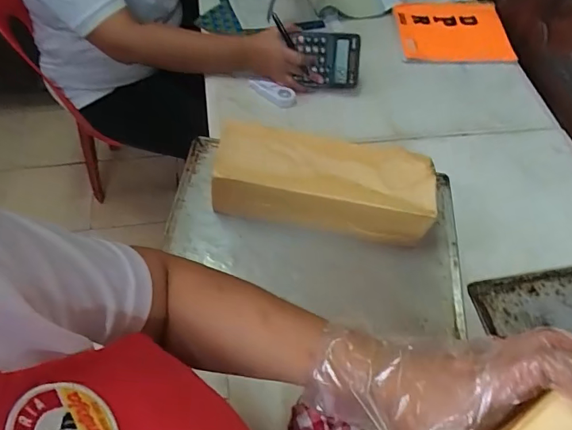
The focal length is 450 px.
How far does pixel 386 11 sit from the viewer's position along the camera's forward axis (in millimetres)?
1014

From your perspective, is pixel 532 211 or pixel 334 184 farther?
pixel 532 211

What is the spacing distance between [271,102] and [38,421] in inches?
28.55

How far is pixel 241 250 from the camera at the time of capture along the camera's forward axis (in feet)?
2.24

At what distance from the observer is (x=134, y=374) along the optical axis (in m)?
0.26

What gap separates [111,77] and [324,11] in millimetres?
470

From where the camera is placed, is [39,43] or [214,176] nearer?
[214,176]

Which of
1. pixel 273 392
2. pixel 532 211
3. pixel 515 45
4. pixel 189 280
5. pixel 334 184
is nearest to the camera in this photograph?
pixel 189 280

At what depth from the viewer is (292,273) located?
0.67 m

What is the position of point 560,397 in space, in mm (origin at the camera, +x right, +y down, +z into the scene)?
(164, 109, 276)

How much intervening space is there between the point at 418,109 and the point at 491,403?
0.68m

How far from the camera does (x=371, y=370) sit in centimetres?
33.0

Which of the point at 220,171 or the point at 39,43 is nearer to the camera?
the point at 220,171

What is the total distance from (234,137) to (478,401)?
0.47 m

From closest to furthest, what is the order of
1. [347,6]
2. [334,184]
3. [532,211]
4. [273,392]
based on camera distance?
[273,392] < [334,184] < [532,211] < [347,6]

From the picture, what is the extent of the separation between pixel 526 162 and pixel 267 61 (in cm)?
50.8

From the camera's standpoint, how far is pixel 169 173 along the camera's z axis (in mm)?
1594

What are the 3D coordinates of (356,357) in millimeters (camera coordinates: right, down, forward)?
(51, 103, 333)

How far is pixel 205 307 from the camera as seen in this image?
362 mm

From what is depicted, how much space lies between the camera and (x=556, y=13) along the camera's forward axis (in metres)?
0.99

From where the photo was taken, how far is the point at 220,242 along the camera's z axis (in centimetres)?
68.1

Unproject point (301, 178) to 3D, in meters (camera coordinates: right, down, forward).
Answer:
(0.022, -0.053, 0.641)

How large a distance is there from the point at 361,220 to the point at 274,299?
0.32 meters
